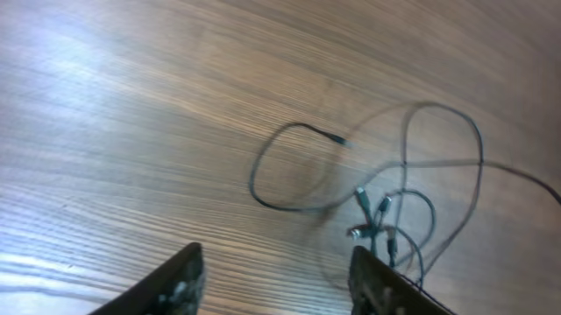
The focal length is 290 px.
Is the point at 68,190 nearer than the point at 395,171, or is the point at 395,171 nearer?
the point at 68,190

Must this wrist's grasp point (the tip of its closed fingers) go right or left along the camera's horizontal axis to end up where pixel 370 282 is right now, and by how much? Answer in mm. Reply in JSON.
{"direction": "right", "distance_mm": 25}

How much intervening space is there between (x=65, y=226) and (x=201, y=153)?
0.163m

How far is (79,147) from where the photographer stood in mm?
299

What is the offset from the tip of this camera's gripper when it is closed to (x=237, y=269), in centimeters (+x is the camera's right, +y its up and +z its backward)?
(-5.5, -11.1, -27.1)

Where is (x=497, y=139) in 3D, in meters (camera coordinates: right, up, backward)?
(0.360, 0.031, -0.468)

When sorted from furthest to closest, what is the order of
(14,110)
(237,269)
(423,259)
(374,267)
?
(423,259), (237,269), (14,110), (374,267)

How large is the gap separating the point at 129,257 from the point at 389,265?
0.362 m

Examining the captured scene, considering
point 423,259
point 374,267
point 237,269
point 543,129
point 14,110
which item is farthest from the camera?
point 543,129

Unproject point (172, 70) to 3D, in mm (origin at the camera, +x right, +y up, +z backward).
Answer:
(-122, 98, -316)

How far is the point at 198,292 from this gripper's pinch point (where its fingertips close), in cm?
2.8

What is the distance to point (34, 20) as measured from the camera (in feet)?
0.903

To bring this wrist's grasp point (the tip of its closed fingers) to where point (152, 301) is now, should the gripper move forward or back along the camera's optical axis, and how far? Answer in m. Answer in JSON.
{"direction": "back", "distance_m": 0.037}

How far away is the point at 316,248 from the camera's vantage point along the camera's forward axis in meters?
0.395

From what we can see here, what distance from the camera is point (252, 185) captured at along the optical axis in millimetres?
358

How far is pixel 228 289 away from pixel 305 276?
106 millimetres

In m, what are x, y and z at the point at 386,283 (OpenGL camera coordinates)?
(0.025, -0.030, -0.067)

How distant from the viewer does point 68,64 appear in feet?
0.943

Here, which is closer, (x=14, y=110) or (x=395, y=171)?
(x=14, y=110)

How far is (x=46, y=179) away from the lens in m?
0.294

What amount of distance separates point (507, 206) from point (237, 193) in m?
0.476

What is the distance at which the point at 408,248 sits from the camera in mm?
441

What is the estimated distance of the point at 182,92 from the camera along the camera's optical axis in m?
0.322

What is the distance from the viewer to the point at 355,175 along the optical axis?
398 millimetres

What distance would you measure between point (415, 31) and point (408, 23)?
0.054 feet

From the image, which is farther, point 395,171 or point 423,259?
point 423,259

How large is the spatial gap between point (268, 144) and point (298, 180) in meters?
0.063
